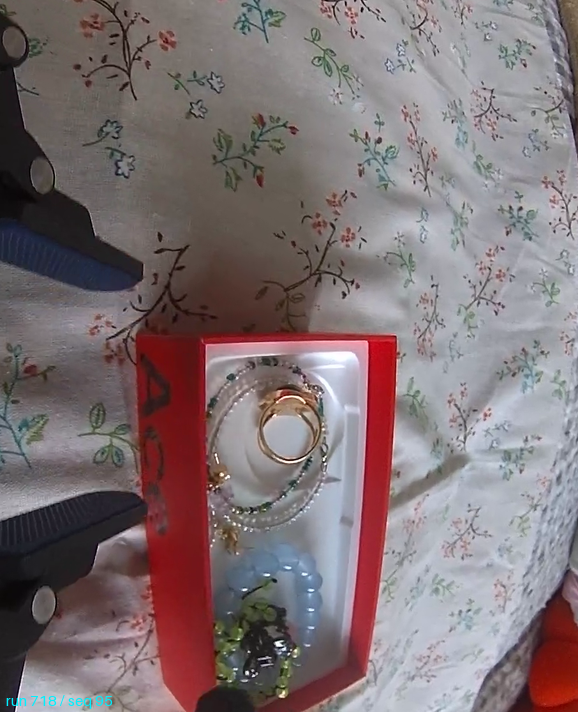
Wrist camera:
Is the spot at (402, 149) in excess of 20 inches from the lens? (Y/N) N
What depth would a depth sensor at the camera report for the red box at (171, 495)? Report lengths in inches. 6.4 inches
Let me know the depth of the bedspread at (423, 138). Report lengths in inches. 11.2 inches
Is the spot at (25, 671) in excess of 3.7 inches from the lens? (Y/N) Y
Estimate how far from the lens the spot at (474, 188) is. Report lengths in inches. 13.8 inches
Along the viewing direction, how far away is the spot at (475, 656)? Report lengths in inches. 16.2 inches
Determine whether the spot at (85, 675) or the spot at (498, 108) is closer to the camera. the spot at (85, 675)
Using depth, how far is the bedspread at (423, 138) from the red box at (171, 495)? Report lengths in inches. 10.6 inches
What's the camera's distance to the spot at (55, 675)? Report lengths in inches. 6.0 inches
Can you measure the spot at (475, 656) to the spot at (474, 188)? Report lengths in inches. 18.6 inches
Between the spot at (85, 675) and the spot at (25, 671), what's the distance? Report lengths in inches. 1.2 inches
